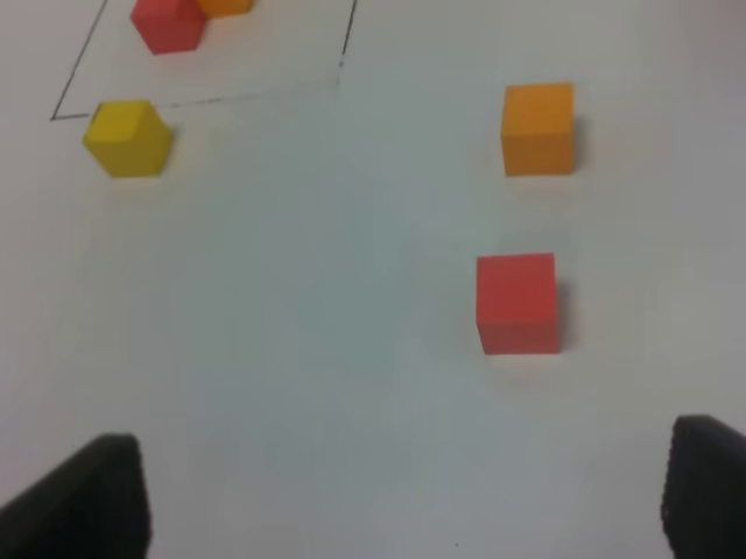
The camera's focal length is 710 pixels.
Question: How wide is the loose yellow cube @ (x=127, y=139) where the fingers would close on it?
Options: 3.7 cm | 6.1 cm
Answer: 6.1 cm

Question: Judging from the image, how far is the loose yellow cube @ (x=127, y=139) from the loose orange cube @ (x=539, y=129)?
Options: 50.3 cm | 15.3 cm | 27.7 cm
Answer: 27.7 cm

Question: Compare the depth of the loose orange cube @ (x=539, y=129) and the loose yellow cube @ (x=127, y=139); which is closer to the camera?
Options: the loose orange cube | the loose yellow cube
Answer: the loose orange cube

